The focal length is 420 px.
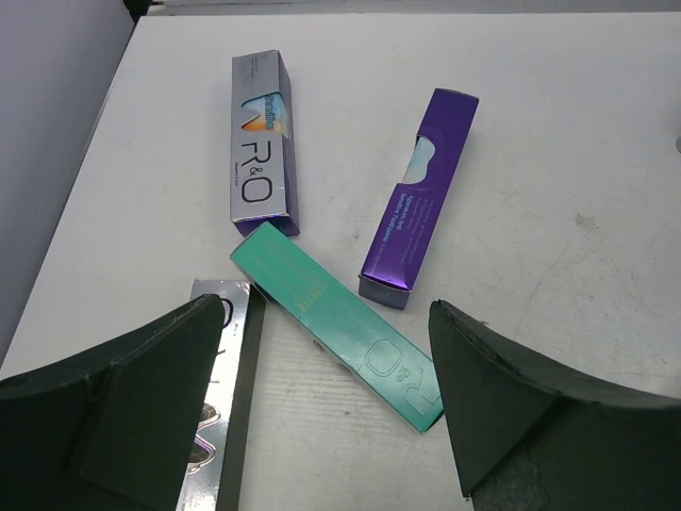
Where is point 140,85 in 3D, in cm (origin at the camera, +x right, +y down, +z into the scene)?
(-22.1, -19.5, 46.3)

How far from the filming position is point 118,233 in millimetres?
388

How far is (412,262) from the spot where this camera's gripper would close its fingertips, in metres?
0.163

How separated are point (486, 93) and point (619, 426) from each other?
0.427 m

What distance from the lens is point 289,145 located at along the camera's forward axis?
15.14 inches

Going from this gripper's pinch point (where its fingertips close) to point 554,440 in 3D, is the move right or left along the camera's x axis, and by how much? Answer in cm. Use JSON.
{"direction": "right", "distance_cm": 3.8}

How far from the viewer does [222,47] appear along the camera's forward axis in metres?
0.476

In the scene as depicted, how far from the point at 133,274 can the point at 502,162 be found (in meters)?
0.348

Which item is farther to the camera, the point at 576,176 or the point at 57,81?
the point at 57,81

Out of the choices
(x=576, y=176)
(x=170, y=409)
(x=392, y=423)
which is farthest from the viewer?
(x=576, y=176)

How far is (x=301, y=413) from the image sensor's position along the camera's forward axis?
1.020ft

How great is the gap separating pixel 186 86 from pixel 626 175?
1.464ft

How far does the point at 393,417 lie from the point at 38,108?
1.512 ft

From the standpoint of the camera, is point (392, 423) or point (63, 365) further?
point (392, 423)

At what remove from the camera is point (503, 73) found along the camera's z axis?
0.423 m

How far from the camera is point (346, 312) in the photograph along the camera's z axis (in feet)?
0.953

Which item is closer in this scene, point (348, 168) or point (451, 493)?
point (451, 493)

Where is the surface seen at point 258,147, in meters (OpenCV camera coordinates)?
(-0.070, -0.098, 0.362)

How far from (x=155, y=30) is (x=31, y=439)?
56.2 cm

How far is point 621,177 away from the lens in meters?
0.365

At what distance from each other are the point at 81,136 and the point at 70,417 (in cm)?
52.2

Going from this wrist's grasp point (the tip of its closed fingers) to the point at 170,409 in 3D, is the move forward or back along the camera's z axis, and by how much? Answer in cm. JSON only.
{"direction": "back", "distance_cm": 4.3}

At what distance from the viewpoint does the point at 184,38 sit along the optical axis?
48.7 cm

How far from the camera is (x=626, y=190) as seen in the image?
360mm

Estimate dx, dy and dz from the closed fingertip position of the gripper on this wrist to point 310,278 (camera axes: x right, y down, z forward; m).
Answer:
(-0.015, -0.004, 0.154)

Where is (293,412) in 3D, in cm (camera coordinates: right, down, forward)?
(-3.4, 11.4, 31.2)

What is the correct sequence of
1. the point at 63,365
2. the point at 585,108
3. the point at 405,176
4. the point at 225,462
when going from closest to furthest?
the point at 63,365 → the point at 225,462 → the point at 405,176 → the point at 585,108
